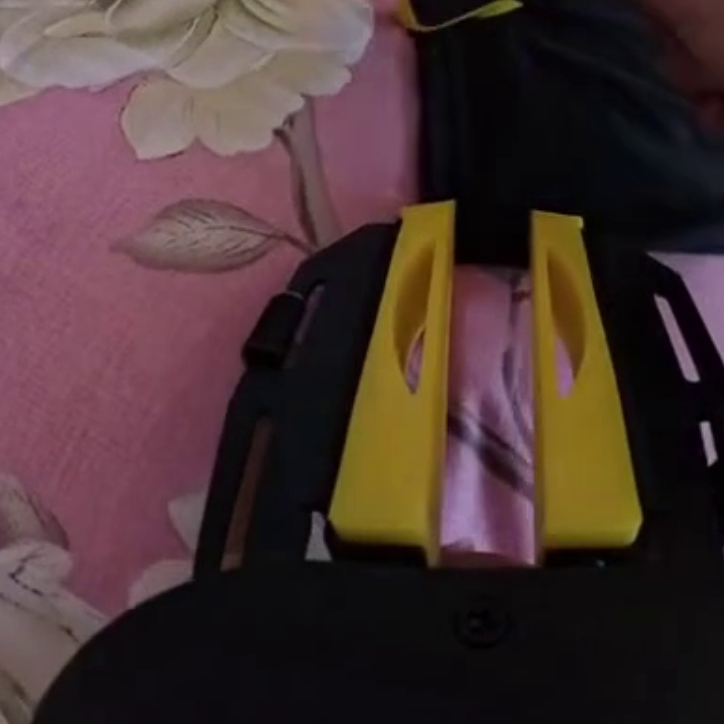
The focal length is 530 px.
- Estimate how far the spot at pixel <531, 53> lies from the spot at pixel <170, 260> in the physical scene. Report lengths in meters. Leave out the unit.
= 0.155
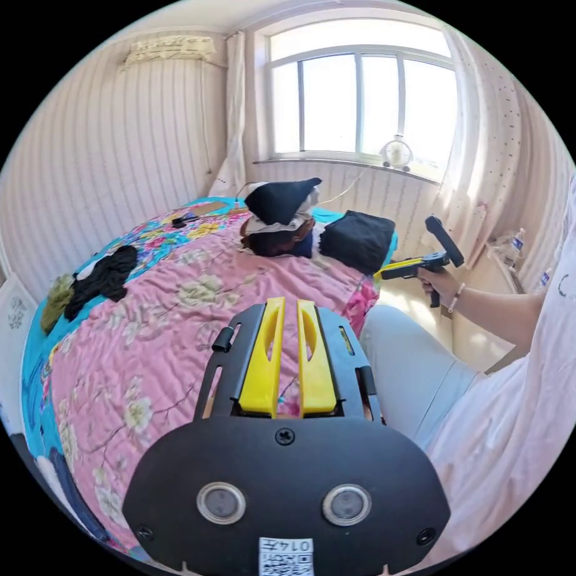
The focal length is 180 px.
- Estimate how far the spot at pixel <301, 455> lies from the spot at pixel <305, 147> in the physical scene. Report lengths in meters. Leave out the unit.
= 2.212
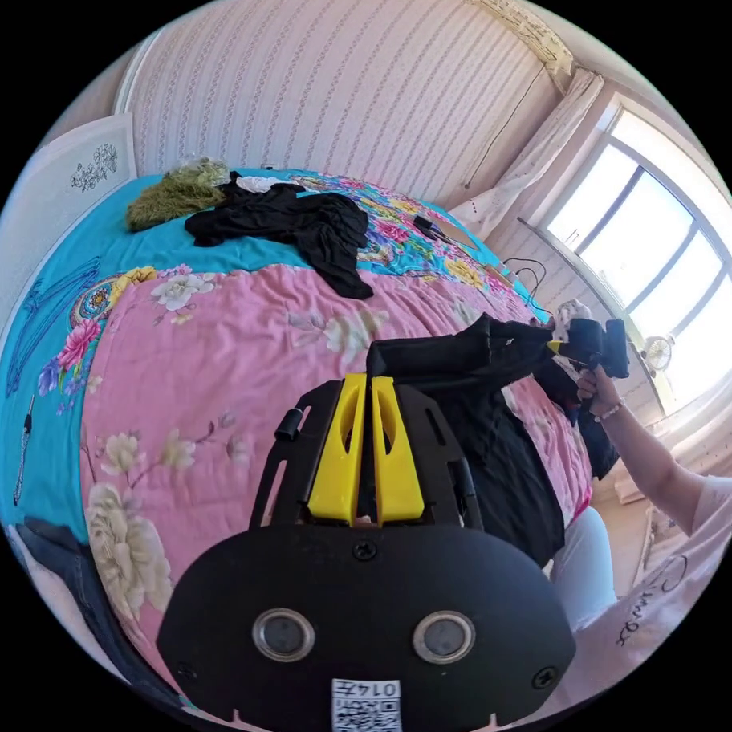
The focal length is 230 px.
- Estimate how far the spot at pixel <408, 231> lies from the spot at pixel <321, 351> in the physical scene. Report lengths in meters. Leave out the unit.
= 0.793
